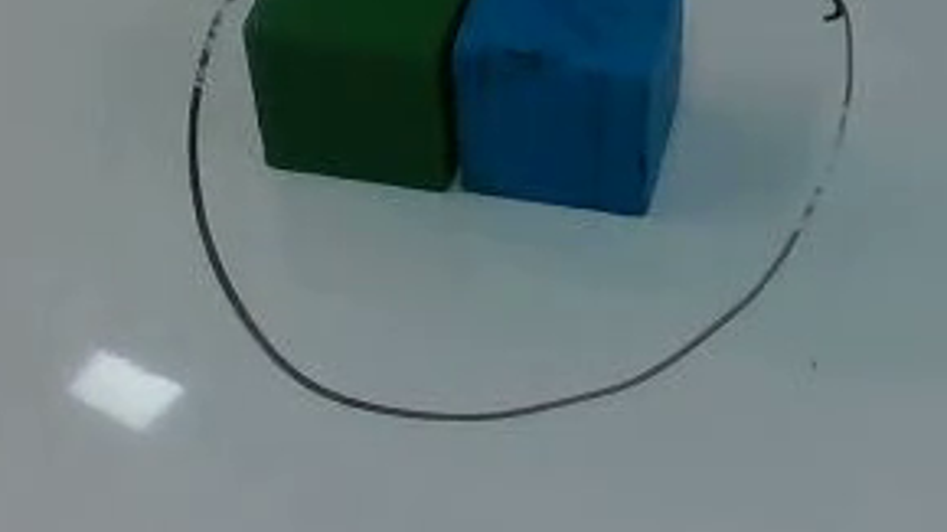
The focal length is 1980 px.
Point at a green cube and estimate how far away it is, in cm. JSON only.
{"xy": [354, 17], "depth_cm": 47.8}
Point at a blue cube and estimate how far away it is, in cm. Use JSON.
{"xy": [573, 27], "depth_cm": 47.1}
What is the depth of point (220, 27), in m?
0.56
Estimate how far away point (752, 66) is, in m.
0.54
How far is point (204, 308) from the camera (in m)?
0.49
